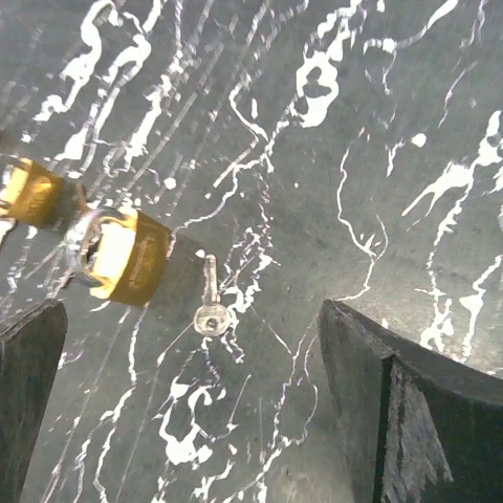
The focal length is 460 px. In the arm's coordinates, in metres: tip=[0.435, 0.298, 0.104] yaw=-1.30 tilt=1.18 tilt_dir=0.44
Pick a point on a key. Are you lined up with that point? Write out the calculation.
Key: pixel (214, 314)
Spot straight below the gripper: (264, 335)
Error right in the image: about -0.027 m
Error up in the image: about 0.012 m
Image right, in the arm's axes = (cos(yaw), sin(yaw)) = (cos(-1.30), sin(-1.30)) = (0.267, -0.964)
Image up, in the arm's axes = (-sin(yaw), cos(yaw)) = (0.964, 0.267)
Move = error right * image right + error up * image up = -0.027 * (0.267, -0.964) + 0.012 * (0.964, 0.267) = (0.004, 0.029) m
Goal = tip + move = (0.435, 0.298) + (0.004, 0.029) = (0.439, 0.327) m
Distance to move = sqrt(0.004^2 + 0.029^2) = 0.029 m
Lined up (within 0.02 m)? 0.029 >= 0.02, so no
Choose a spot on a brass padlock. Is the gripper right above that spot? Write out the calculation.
Brass padlock: pixel (115, 240)
Spot straight below the gripper: (264, 335)
Error right in the image: about -0.062 m
Error up in the image: about 0.045 m
Image right, in the arm's axes = (cos(yaw), sin(yaw)) = (cos(-1.30), sin(-1.30)) = (0.267, -0.964)
Image up, in the arm's axes = (-sin(yaw), cos(yaw)) = (0.964, 0.267)
Move = error right * image right + error up * image up = -0.062 * (0.267, -0.964) + 0.045 * (0.964, 0.267) = (0.027, 0.072) m
Goal = tip + move = (0.435, 0.298) + (0.027, 0.072) = (0.462, 0.370) m
Distance to move = sqrt(0.027^2 + 0.072^2) = 0.077 m
Lined up (within 0.02 m)? 0.077 >= 0.02, so no
